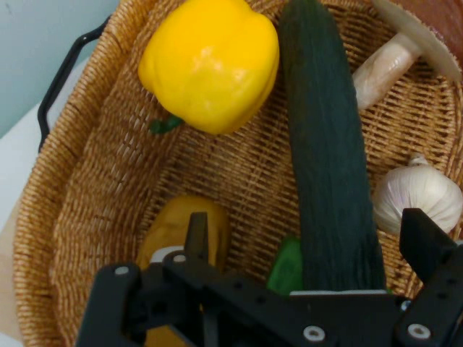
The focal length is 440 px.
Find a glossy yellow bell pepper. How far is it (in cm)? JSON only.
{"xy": [212, 63], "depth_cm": 23.9}
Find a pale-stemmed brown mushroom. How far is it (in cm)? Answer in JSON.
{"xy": [406, 54], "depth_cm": 27.6}
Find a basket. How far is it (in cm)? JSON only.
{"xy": [79, 181], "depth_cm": 26.0}
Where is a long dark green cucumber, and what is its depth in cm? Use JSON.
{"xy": [326, 165], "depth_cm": 21.5}
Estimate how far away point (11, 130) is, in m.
0.32
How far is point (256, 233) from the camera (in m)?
0.29
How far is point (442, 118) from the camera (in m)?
0.30
